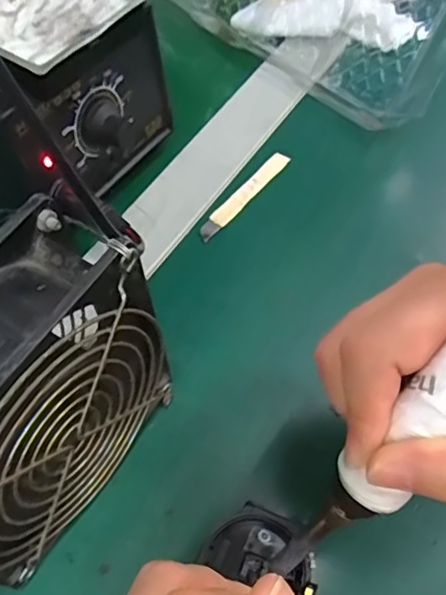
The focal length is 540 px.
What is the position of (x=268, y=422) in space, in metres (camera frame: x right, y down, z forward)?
(0.023, 0.065, 0.274)

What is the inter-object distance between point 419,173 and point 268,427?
0.658 feet

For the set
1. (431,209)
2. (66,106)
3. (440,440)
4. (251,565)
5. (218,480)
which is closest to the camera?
(440,440)

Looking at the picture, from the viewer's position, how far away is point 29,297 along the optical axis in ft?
0.576

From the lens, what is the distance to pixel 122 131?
0.322 metres

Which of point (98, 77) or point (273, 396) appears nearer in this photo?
point (273, 396)

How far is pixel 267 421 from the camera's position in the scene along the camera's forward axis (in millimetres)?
274

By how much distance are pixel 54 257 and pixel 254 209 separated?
179mm

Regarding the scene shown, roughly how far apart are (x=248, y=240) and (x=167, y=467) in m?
0.146

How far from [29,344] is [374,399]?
4.14 inches

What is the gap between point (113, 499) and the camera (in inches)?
9.79

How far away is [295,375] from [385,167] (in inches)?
6.27

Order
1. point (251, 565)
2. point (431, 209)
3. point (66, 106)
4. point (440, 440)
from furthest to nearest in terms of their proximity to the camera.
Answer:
point (431, 209) → point (66, 106) → point (251, 565) → point (440, 440)

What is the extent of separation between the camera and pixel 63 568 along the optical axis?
23.2 cm

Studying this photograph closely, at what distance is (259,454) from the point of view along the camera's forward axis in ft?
0.870

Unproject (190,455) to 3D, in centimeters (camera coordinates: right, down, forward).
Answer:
(-1.6, 8.0, 26.4)

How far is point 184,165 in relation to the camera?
37.0 cm

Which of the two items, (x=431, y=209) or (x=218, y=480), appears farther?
(x=431, y=209)

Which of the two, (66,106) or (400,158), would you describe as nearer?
(66,106)

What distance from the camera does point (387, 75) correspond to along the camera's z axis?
1.211ft

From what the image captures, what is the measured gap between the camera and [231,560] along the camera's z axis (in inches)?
9.19

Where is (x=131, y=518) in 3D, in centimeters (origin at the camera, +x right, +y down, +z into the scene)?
(-4.4, 10.5, 24.4)

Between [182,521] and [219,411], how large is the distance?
60mm
